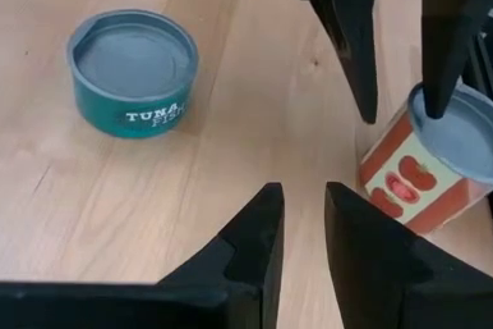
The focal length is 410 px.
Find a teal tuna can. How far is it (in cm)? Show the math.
Pixel: (133, 58)
Endpoints: (132, 10), (132, 137)
Size in pixels = 137 - 10 = 127 px
Actual size ≈ 7.1 cm
Depth = focal length · actual size / size in pixels = 410 · 7.1 / 127 = 22.9 cm
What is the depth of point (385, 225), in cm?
7.9
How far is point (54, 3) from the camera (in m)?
0.261
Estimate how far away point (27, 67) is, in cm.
22.9
